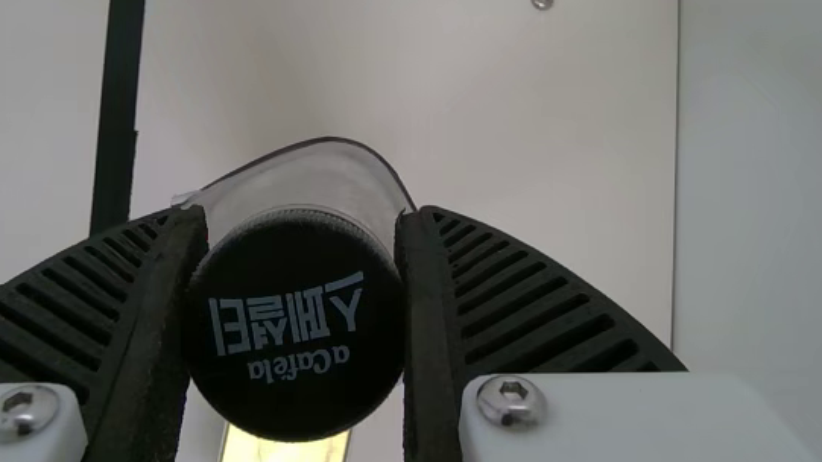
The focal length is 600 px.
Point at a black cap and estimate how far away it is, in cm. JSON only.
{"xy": [292, 310], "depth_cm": 9.4}
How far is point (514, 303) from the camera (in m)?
0.086
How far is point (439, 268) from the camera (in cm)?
9.6
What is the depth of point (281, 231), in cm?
9.3
